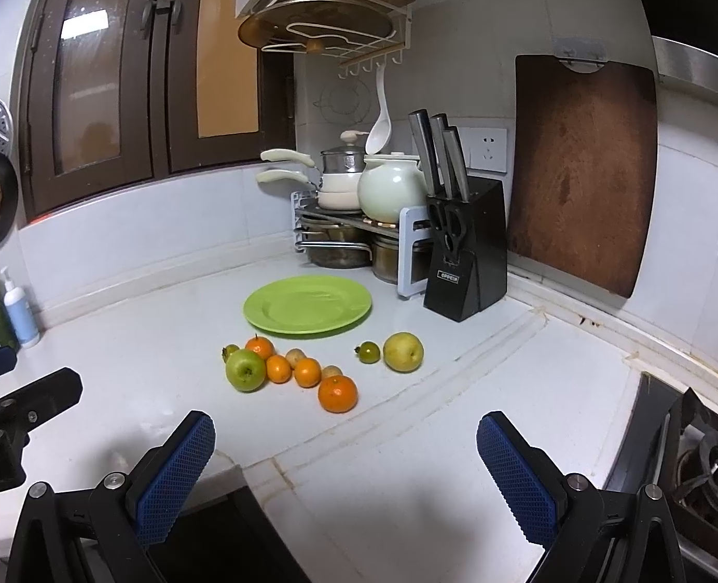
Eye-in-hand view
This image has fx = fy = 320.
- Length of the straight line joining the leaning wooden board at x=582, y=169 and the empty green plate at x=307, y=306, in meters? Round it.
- 0.54 meters
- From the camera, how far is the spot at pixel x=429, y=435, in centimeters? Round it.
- 30 centimeters
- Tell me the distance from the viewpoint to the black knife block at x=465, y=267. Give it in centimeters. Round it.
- 49 centimeters
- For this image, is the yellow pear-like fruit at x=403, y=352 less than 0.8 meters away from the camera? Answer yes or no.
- yes
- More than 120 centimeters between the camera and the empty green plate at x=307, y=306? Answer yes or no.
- no
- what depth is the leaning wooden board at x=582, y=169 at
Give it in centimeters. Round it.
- 41 centimeters
